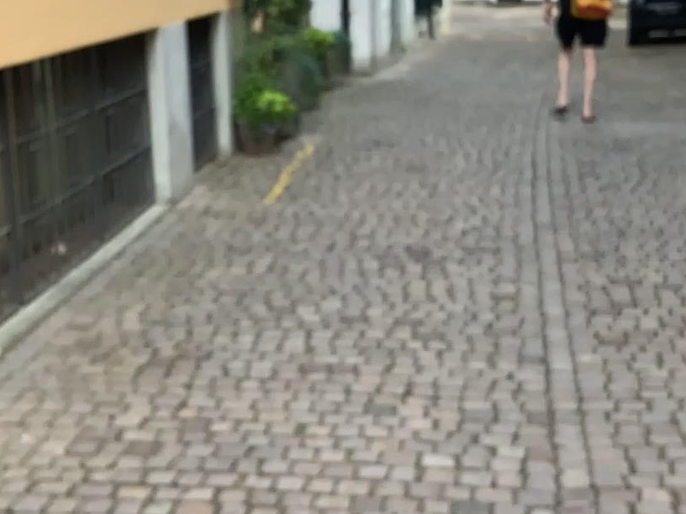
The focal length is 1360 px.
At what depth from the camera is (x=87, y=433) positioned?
4.12 m

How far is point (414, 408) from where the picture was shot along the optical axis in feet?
14.2

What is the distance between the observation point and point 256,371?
15.4ft

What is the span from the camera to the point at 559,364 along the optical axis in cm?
474
